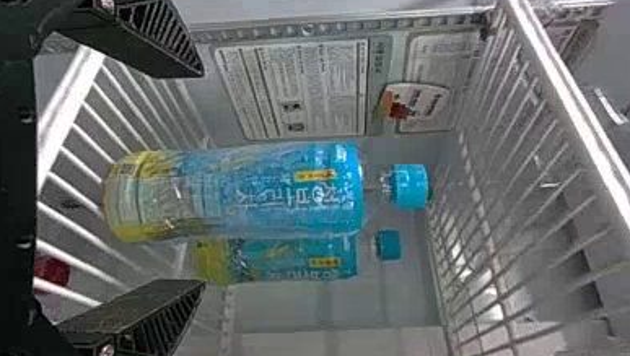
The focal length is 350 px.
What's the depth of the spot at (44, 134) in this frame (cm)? 19.0 cm
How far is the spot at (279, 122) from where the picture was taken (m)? 0.402 m
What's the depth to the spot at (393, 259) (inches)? 13.8 in
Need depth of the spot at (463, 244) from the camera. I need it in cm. 37.7 cm
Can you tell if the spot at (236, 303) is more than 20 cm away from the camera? yep
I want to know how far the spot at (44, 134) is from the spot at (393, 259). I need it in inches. 11.4 in
